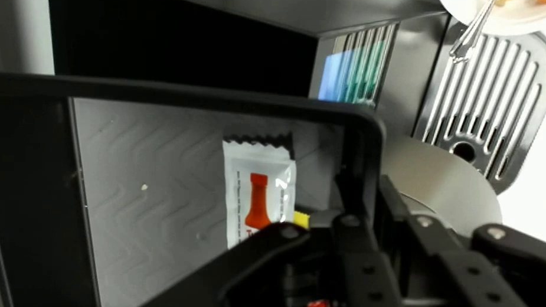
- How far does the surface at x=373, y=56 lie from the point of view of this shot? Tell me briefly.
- The surface at x=373, y=56 has a depth from the camera of 301 mm.
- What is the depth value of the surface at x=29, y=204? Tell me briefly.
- The camera is separated from the surface at x=29, y=204 by 204 mm.
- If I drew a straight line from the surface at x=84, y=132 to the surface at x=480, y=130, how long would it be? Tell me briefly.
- The surface at x=84, y=132 and the surface at x=480, y=130 sit about 410 mm from each other.
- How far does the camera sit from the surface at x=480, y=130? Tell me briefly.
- The depth of the surface at x=480, y=130 is 472 mm.
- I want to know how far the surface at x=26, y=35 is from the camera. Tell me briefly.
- The surface at x=26, y=35 has a depth from the camera of 443 mm.
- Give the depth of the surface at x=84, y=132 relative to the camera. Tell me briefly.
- In camera coordinates, the surface at x=84, y=132 has a depth of 218 mm.
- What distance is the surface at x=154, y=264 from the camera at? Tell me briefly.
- The camera sees the surface at x=154, y=264 at a depth of 239 mm.
